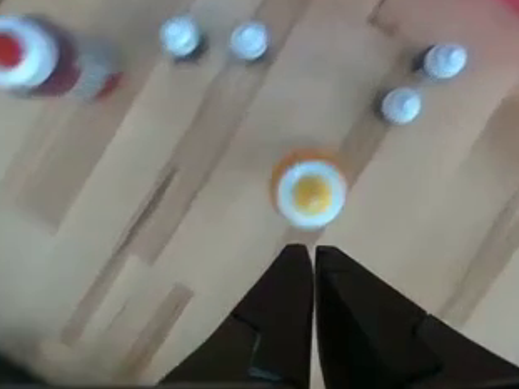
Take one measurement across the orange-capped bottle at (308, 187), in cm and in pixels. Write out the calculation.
Physical size ≈ 3.0 cm
Edge pixels: (282, 214), (335, 161)
Size in pixels = √((335 - 282)² + (214 - 161)²) = 75 px
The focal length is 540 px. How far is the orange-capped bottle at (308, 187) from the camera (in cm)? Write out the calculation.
Distance from the camera = focal length · physical size / size in pixels = 540 · 3.0 / 75 = 21.6 cm
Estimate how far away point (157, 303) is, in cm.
32.1
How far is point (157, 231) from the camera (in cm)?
31.7
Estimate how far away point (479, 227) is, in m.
0.312
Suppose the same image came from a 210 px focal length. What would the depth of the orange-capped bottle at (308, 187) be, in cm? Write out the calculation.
Distance from the camera = focal length · physical size / size in pixels = 210 · 3.0 / 75 = 8.4 cm
